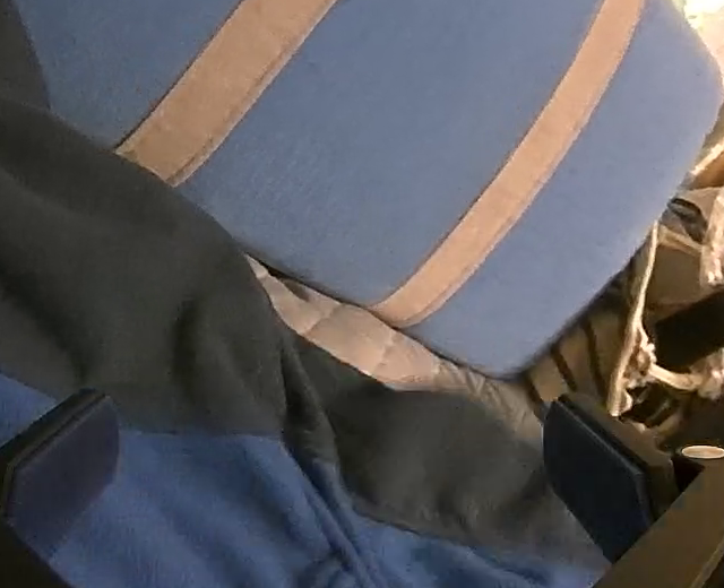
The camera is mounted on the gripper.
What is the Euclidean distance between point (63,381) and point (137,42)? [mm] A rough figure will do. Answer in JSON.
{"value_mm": 180}

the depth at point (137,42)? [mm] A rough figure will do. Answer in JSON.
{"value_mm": 383}

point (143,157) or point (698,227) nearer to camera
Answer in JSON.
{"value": "point (143,157)"}

